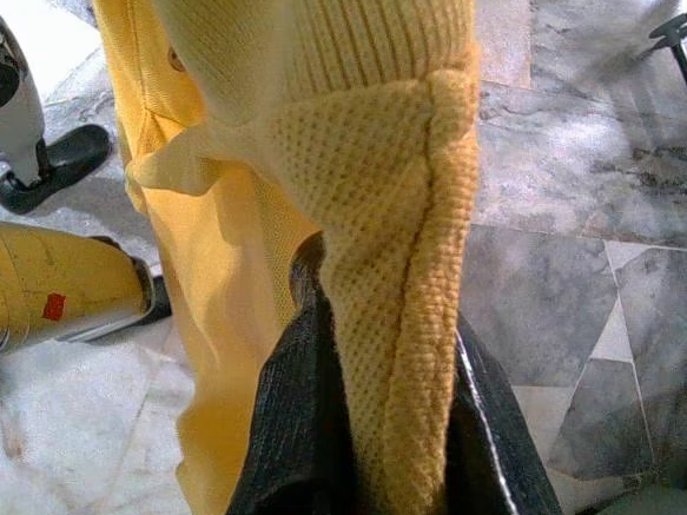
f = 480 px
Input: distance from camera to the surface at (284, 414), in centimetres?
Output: 6.0 cm
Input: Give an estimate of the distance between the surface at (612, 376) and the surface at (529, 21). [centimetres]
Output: 74.2 cm
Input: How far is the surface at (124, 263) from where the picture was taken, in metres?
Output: 0.388 m
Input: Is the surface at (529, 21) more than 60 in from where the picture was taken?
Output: no
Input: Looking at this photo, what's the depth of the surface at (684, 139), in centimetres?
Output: 105.8 cm
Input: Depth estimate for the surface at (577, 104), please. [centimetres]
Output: 99.5 cm
